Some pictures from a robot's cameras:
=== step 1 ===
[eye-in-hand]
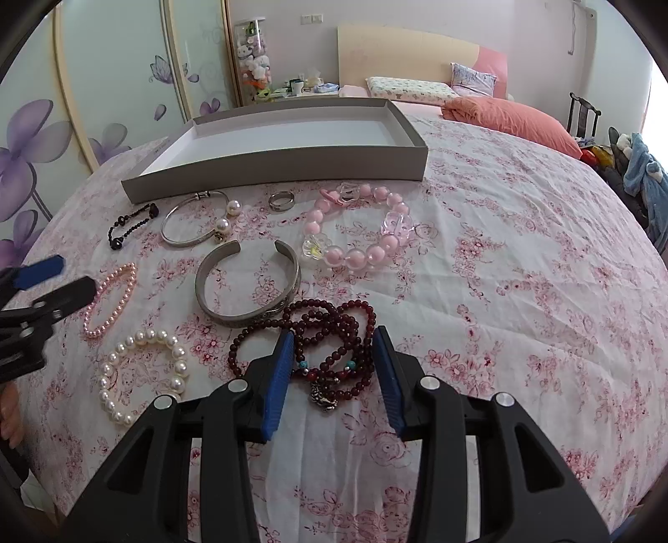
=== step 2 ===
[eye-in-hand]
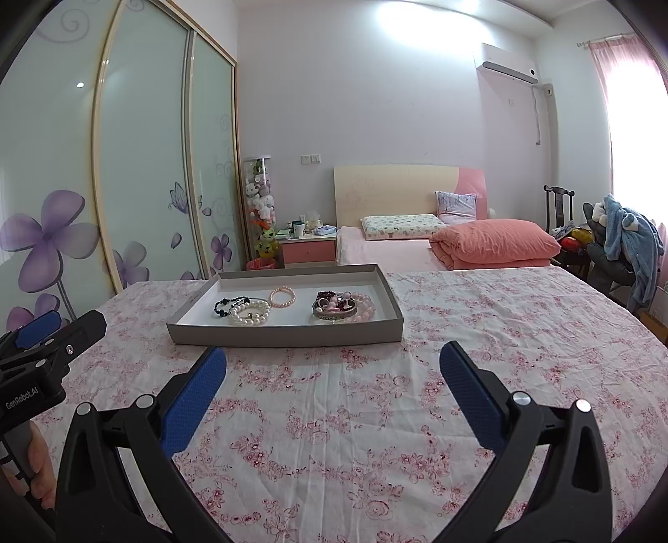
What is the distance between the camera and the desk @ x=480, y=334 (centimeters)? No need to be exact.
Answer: 30
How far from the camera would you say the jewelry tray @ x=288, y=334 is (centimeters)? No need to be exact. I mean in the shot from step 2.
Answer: 30
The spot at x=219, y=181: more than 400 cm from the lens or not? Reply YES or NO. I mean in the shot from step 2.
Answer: NO
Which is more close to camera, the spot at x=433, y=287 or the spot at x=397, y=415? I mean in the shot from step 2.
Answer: spot at x=397, y=415
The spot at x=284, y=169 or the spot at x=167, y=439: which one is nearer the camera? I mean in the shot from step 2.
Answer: spot at x=167, y=439
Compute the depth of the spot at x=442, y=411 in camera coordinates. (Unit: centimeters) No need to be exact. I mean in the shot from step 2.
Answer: 20
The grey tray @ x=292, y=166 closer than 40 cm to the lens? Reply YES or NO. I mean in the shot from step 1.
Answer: YES
